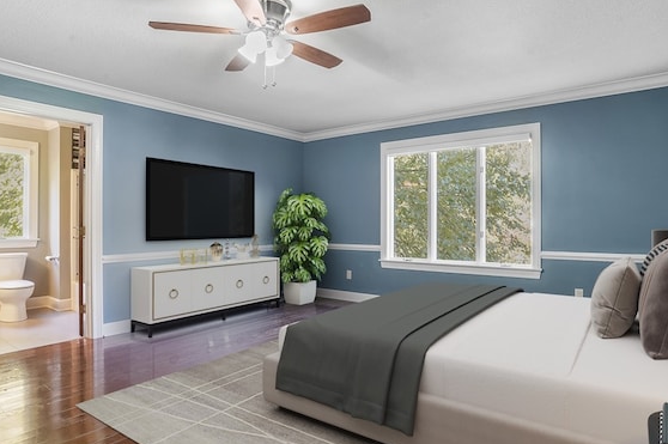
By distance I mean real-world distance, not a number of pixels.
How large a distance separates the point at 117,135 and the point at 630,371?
4673 millimetres

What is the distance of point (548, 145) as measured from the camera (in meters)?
4.48

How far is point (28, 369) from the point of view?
3.33m

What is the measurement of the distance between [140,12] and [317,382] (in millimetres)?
2557

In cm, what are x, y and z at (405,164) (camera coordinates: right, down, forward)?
(97, -78, 564)

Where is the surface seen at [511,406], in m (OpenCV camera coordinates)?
(0.74, 0.77, 1.71)

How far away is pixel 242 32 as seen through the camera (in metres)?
2.74

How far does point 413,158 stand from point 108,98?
11.9ft

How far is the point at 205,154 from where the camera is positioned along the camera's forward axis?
5243 millimetres

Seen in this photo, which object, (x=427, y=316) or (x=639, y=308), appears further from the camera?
(x=427, y=316)

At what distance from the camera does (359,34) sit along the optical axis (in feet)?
9.90

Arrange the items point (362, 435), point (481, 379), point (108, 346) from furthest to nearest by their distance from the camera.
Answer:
point (108, 346), point (362, 435), point (481, 379)

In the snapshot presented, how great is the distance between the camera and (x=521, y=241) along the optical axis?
4.72 metres

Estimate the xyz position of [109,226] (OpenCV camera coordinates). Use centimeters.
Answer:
(-231, 5, 435)

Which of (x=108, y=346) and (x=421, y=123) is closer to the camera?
(x=108, y=346)

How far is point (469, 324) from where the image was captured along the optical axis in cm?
240

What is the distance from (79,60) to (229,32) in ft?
5.70

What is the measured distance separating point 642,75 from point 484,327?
3216 millimetres

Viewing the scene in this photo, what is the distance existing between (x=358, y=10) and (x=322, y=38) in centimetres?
95

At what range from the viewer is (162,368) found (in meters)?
3.32

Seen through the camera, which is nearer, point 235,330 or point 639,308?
point 639,308

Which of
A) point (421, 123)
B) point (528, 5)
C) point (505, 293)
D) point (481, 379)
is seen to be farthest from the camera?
point (421, 123)

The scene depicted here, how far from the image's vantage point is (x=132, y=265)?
4.53 meters
